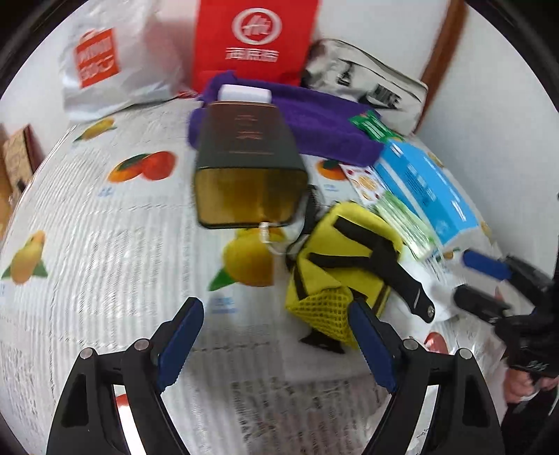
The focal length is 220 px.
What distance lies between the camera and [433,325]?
156 mm

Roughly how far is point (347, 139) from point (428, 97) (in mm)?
638

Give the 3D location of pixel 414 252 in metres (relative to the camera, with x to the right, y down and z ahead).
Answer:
(0.127, 0.009, 0.167)

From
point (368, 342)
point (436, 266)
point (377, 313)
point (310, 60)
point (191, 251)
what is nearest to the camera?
point (368, 342)

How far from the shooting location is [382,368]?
0.068m

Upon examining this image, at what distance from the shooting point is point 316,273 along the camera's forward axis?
132 mm

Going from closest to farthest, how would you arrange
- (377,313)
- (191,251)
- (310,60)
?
(377,313) → (191,251) → (310,60)

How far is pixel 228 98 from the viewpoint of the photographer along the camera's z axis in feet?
0.910

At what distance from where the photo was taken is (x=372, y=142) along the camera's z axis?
0.825ft

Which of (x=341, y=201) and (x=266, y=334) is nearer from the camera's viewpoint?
(x=266, y=334)

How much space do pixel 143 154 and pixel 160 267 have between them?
15.8 centimetres

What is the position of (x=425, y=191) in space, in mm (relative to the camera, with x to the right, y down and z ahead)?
(176, -60, 203)

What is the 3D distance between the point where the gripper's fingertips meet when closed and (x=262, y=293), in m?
0.018

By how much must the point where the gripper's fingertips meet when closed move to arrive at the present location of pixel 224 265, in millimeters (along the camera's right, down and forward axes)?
(-37, -19, 23)

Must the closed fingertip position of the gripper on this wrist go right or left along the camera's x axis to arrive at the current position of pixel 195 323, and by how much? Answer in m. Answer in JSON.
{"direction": "left", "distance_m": 0.041}

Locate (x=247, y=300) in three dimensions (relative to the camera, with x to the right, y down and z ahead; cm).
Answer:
(-1.9, 3.9, 14.1)

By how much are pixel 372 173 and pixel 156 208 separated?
0.269 metres

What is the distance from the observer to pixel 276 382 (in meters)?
0.114

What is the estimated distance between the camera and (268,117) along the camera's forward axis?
17.1cm

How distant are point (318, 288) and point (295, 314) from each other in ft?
0.092

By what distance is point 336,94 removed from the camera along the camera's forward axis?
375 millimetres

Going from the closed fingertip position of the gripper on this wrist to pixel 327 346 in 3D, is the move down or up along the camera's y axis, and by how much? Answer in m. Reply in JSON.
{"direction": "down", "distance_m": 0.036}

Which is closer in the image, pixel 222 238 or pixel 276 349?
pixel 276 349

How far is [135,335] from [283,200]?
143 mm

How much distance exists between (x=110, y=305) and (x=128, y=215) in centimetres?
8.3

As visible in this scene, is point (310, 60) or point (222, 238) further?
point (310, 60)

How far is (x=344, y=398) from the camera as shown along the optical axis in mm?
113
